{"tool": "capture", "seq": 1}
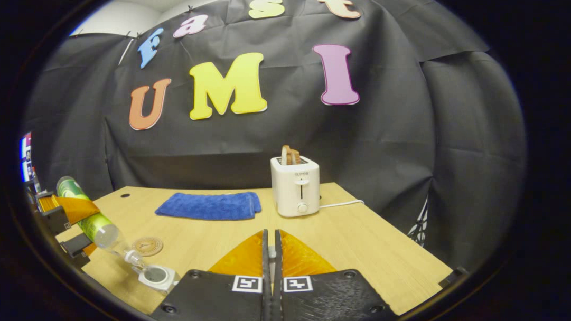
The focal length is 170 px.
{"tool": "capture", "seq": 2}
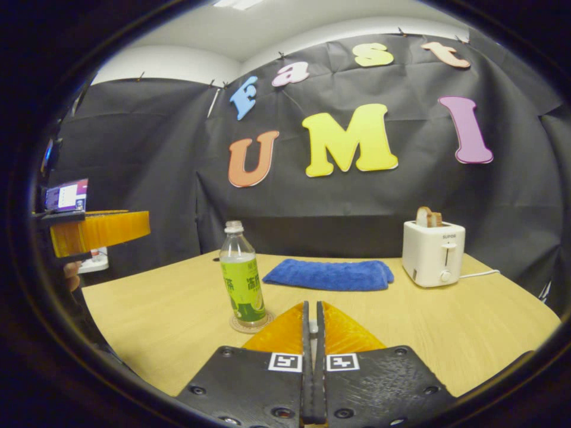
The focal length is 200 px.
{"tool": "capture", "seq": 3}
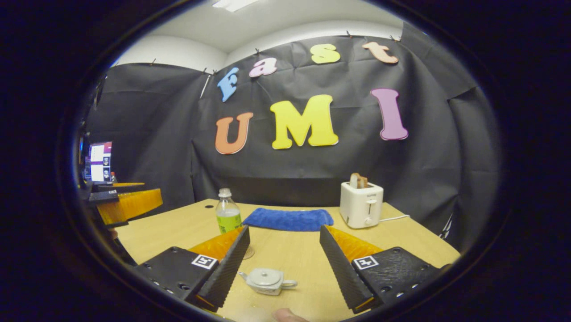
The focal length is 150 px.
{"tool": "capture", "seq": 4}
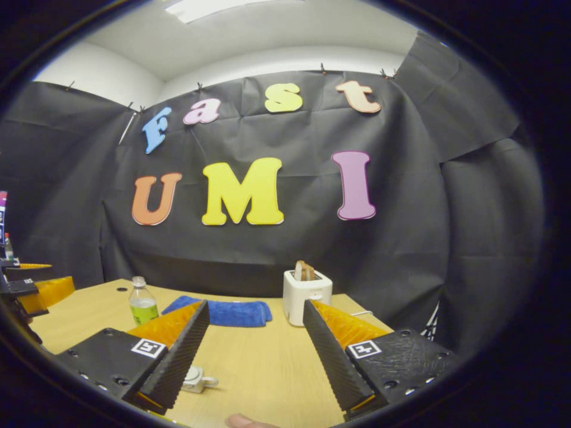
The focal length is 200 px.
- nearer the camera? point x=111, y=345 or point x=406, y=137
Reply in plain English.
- That would be point x=111, y=345.
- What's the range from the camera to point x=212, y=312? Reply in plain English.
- I'd estimate 557 mm.
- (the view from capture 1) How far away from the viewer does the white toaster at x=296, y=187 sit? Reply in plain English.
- I'd say 445 mm.
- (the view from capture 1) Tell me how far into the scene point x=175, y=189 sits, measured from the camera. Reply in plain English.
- Estimated at 749 mm.
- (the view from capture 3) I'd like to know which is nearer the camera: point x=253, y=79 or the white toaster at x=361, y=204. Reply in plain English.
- Closer: the white toaster at x=361, y=204
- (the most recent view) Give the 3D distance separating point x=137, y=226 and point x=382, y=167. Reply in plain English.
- Straight line: 1188 mm.
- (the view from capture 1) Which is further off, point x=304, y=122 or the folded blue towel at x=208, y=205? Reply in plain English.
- Point x=304, y=122 lies farther out.
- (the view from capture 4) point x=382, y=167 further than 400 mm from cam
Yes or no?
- Yes.
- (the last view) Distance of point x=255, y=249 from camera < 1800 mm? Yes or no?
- Yes.
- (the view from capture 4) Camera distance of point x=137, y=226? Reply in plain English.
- Estimated at 797 mm.
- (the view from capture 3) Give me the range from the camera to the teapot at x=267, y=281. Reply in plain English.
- Roughly 172 mm from the viewpoint.
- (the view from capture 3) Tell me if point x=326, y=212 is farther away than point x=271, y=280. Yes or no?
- Yes.
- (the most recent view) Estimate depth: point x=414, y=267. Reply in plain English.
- Approximately 628 mm.
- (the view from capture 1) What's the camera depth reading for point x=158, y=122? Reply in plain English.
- I'd say 684 mm.
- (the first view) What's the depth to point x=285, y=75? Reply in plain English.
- About 612 mm.
